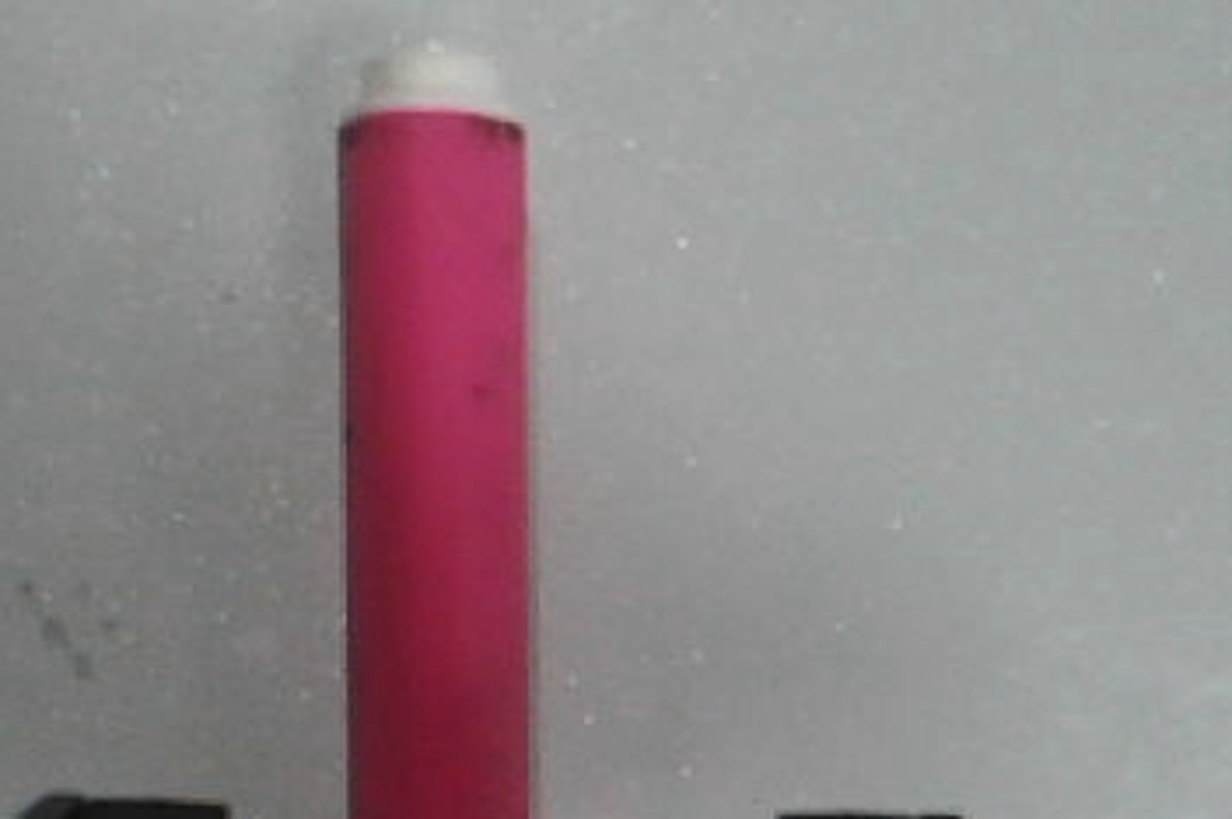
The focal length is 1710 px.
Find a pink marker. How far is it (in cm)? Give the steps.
Position in the image: (425, 148)
Opposite edges: (351, 703), (526, 700)
Span in the image = √((526 − 351)² + (703 − 700)²) = 175 px
True span ≈ 1.5 cm
Depth = focal length × true span ÷ span in the image = 1710 × 1.5 ÷ 175 = 14.7 cm
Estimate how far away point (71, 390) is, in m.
0.156
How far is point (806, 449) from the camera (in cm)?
15.4
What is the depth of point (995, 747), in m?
0.155
